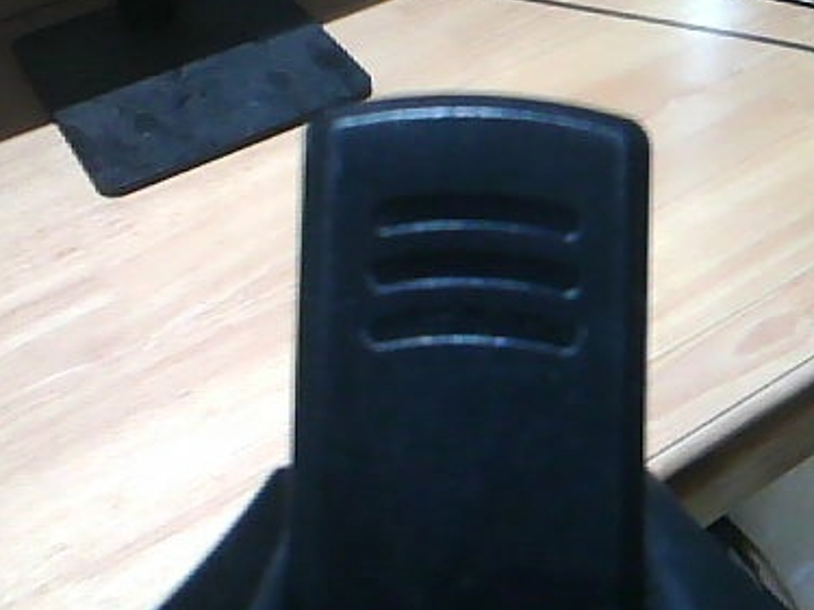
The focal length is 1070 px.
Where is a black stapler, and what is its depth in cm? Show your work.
Pixel: (469, 446)
Endpoints: (293, 464), (642, 471)
Size in pixels = sqrt((642 - 293)^2 + (471 - 464)^2) = 349 px
Actual size ≈ 3.1 cm
Distance = focal length * actual size / size in pixels = 1070 * 3.1 / 349 = 9.5 cm
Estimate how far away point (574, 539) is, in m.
0.090
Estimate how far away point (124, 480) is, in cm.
46.5
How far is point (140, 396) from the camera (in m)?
0.498
